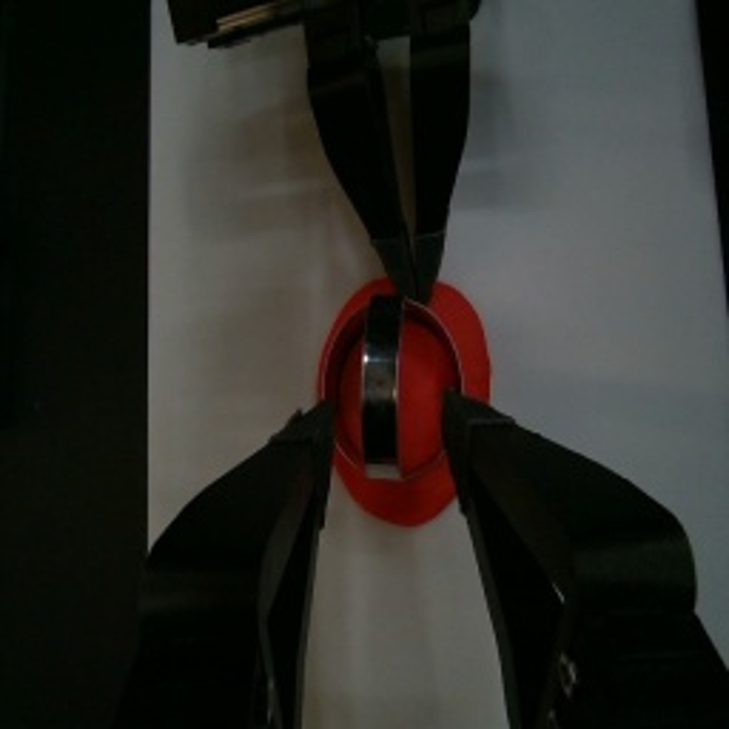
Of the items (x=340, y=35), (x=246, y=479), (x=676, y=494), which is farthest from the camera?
(x=676, y=494)

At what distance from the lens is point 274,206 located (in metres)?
0.249

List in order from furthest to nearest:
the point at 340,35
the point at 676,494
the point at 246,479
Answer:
the point at 676,494
the point at 340,35
the point at 246,479

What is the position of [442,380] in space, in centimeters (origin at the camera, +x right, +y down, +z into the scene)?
(3.7, 0.5, 20.5)

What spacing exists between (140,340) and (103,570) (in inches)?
3.80

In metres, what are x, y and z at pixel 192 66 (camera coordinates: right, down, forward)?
(-0.103, -0.136, 0.268)

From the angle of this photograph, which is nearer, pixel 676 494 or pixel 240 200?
pixel 676 494

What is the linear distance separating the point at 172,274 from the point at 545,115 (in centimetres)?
21.4

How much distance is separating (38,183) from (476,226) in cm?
26.9

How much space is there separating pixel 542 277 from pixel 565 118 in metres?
0.065

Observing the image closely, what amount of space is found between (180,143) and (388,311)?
0.175m

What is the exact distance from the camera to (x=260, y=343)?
0.791 ft

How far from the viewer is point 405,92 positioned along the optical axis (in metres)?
0.243

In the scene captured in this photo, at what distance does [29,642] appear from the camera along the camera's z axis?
0.243 meters

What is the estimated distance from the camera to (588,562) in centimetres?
7.0

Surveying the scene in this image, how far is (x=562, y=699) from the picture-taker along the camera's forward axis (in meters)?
0.077

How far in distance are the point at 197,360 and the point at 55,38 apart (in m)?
0.196

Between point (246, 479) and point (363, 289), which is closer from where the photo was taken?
point (246, 479)

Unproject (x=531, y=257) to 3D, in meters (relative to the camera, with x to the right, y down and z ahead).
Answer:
(0.085, -0.040, 0.223)

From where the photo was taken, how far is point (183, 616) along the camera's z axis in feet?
0.230

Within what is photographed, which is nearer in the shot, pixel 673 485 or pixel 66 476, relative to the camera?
pixel 673 485

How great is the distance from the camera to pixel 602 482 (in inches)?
3.31

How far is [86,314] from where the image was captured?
0.261 m
